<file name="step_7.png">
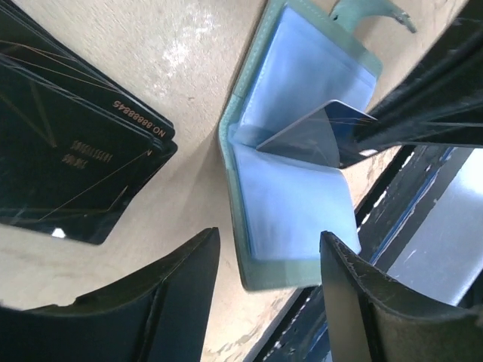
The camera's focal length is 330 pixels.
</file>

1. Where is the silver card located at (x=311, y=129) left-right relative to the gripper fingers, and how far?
Maybe 21mm to the right.
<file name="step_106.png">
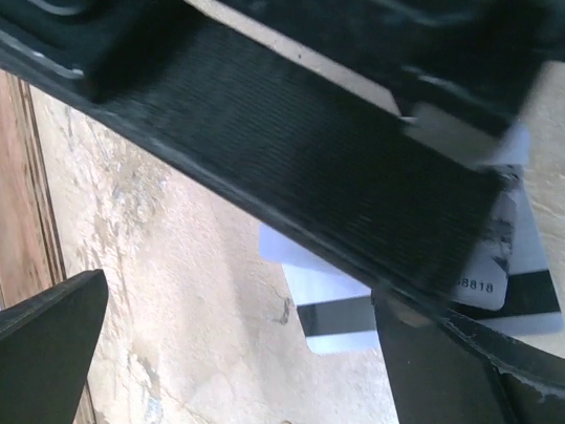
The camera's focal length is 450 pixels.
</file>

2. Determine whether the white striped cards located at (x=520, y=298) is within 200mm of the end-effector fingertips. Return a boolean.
True
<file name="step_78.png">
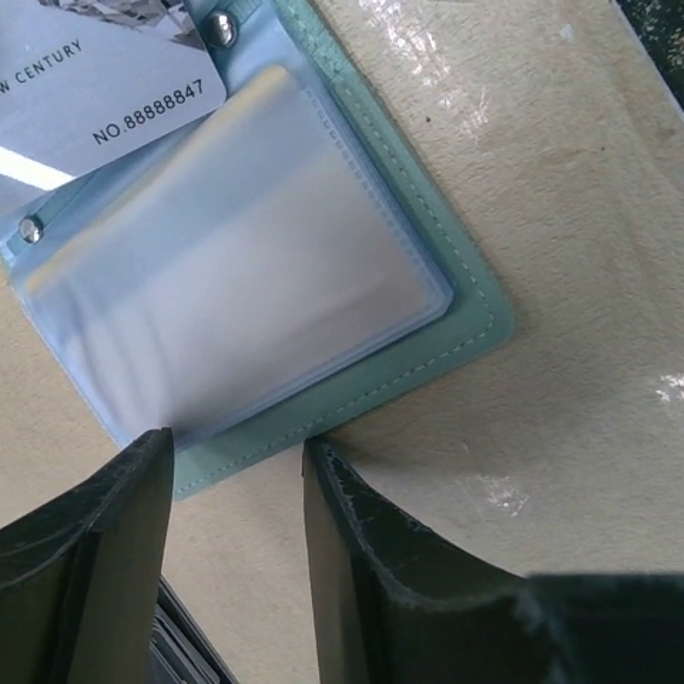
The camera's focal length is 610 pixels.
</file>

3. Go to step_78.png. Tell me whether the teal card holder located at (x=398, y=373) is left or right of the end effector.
That's right.
